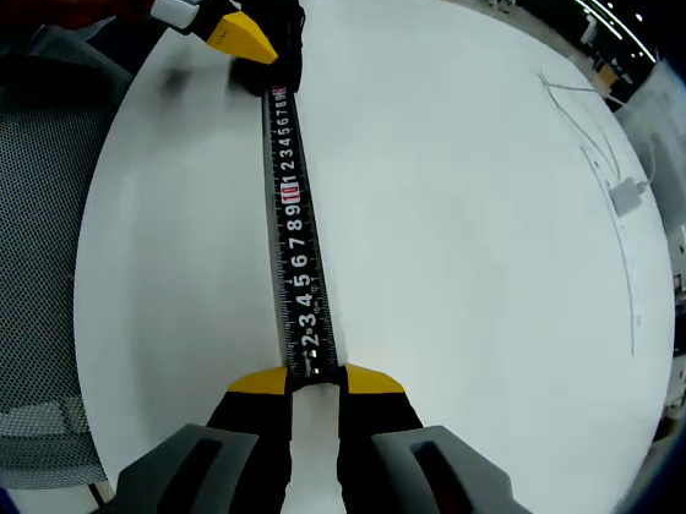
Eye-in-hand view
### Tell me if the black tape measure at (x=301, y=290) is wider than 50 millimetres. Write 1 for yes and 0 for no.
0

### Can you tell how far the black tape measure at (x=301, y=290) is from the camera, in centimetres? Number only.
12.1

